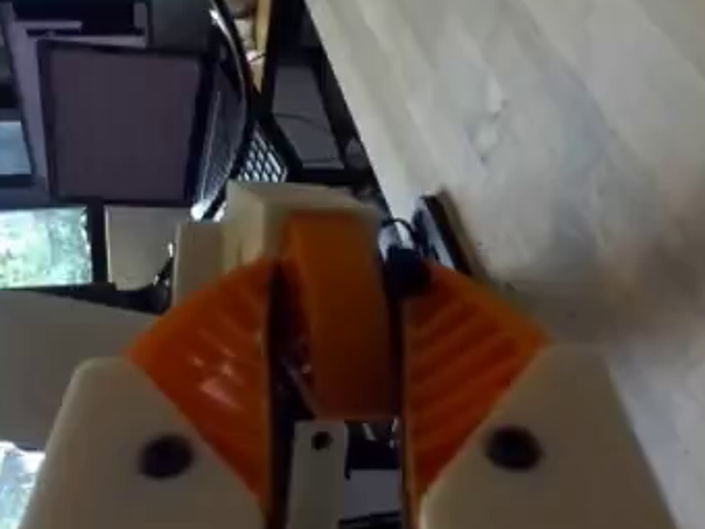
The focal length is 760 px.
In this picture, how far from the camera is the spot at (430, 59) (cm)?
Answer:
52.2
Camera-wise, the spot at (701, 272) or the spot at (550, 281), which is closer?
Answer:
spot at (701, 272)
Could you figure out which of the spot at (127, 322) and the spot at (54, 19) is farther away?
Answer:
spot at (54, 19)
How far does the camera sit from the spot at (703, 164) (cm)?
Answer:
29.6
